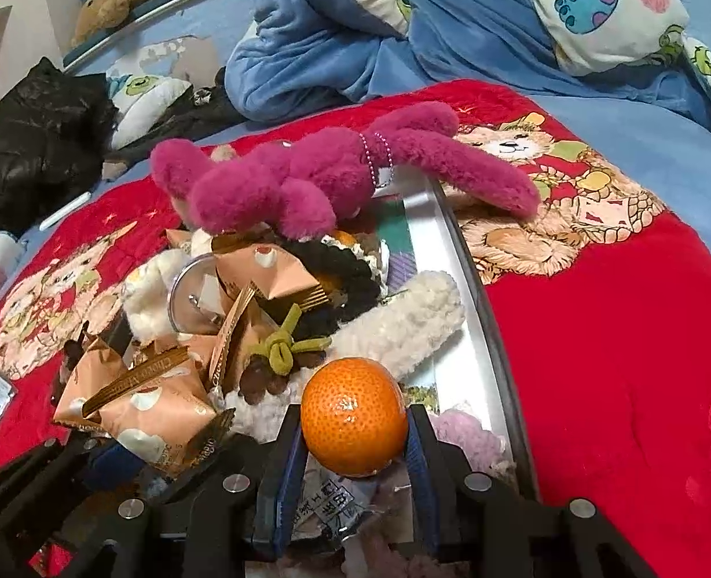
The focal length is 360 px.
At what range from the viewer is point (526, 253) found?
0.207 m

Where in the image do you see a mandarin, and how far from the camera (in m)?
(353, 417), 0.095 m

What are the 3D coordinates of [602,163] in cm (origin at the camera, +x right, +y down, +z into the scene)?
(22.9, -12.4, 26.1)

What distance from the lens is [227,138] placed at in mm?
708

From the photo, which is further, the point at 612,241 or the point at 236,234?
the point at 612,241

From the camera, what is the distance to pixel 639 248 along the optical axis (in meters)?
0.184

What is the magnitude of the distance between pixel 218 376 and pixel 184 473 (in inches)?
1.76

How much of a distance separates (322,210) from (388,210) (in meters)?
0.103

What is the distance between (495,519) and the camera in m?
0.061

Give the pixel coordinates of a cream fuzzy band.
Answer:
(403, 325)

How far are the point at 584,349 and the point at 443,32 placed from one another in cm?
69.6

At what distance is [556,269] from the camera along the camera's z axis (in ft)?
0.625

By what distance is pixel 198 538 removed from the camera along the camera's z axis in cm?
5.4

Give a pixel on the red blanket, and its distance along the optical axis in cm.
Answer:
[646,348], 13.4 cm

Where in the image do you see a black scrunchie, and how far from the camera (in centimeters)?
(345, 278), 17.3 centimeters

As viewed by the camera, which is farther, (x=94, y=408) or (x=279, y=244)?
(x=279, y=244)

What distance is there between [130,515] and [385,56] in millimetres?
757

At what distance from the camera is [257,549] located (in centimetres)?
5.9

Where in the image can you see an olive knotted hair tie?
(288, 351)

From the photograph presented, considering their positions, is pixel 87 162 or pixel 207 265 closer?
pixel 207 265

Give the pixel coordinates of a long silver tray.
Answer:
[463,284]

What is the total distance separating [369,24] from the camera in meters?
0.577

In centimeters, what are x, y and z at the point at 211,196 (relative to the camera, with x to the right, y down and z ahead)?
(-6.9, -4.6, 15.9)
